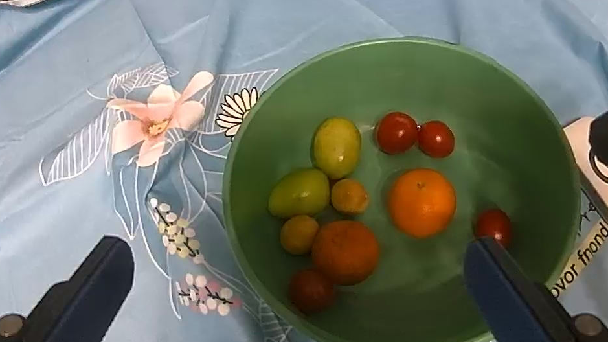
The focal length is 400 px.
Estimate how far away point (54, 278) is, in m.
0.27
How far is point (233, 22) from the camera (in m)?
0.40
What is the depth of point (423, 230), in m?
0.24
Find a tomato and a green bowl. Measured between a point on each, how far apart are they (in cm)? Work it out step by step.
Tomato: at (397, 129), depth: about 28.7 cm
Green bowl: at (512, 161), depth: about 25.3 cm
Offset in the image plane: about 8.2 cm
Depth offset = 28.7 - 25.3 = 3.4 cm
Total distance = sqrt(offset in the image plane^2 + depth offset^2) = sqrt(8.2^2 + 3.4^2) = 8.9 cm
